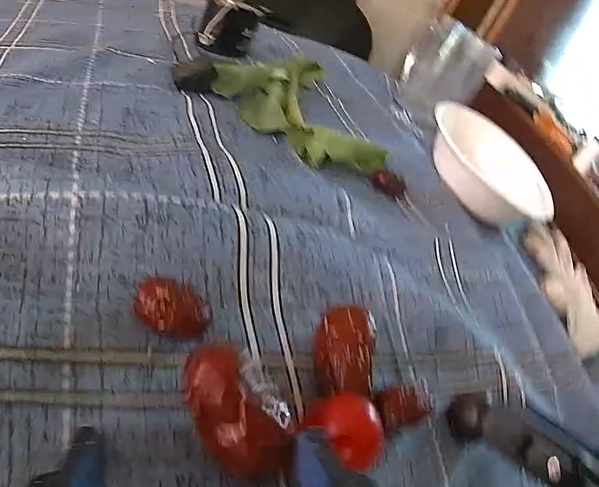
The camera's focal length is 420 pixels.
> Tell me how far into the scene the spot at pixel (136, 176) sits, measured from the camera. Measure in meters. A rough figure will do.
0.20
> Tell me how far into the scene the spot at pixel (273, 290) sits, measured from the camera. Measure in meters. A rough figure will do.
0.18
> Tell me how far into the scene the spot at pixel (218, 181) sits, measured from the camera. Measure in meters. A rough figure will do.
0.22
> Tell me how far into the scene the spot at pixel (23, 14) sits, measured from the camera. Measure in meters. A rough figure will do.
0.31
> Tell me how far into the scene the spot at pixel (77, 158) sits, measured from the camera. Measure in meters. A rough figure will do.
0.19
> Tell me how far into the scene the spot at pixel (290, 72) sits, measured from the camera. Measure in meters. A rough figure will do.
0.38
